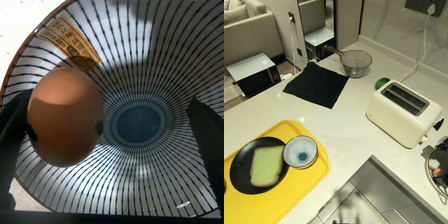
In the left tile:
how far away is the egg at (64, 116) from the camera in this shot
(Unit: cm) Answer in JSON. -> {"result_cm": 9.2}
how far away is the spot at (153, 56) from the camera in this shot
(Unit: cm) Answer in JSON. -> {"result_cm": 12.5}
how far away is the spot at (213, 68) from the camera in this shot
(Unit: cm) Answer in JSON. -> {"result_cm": 13.1}
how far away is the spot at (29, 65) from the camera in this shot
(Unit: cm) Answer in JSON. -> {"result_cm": 11.5}
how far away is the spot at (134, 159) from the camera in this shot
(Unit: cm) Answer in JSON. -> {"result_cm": 16.4}
